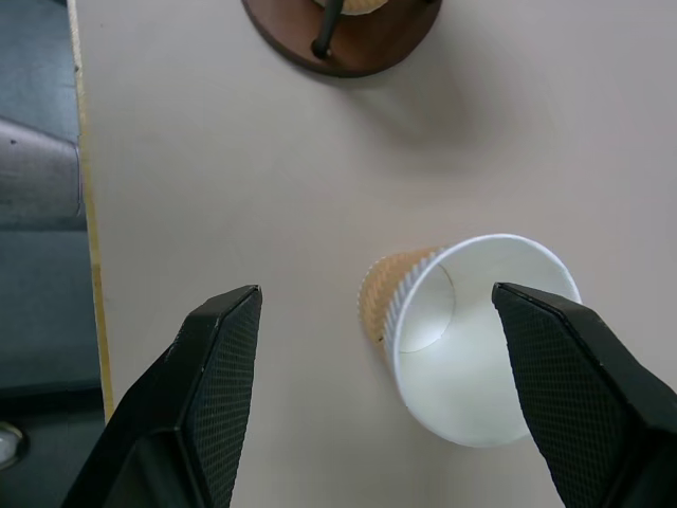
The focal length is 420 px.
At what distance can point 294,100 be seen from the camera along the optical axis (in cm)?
20.8

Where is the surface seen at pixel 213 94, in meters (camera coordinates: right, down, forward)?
(-0.058, -0.077, 0.201)

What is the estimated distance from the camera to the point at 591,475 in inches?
2.58

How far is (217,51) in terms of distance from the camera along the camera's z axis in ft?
0.654

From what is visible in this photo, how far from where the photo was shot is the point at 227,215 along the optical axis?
206mm

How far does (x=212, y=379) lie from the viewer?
68 millimetres

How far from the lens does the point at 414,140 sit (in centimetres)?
22.2

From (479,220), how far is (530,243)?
90 mm

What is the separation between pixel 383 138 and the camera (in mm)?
219

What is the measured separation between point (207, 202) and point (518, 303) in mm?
156

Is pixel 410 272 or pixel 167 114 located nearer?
pixel 410 272

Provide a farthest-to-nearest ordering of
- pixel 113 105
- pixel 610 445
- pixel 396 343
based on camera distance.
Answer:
pixel 113 105, pixel 396 343, pixel 610 445

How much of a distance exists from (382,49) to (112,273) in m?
0.172

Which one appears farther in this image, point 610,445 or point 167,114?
point 167,114

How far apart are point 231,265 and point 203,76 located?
0.092 metres

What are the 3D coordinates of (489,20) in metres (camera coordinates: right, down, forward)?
(0.086, -0.128, 0.225)

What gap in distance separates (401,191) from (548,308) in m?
0.149

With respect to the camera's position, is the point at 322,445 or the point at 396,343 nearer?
the point at 396,343

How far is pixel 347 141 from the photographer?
215mm

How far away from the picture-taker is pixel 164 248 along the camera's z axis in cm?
20.0

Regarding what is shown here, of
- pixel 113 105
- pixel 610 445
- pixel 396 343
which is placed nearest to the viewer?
pixel 610 445

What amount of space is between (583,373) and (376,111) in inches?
6.99

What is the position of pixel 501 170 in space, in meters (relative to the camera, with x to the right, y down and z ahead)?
(0.095, -0.047, 0.233)
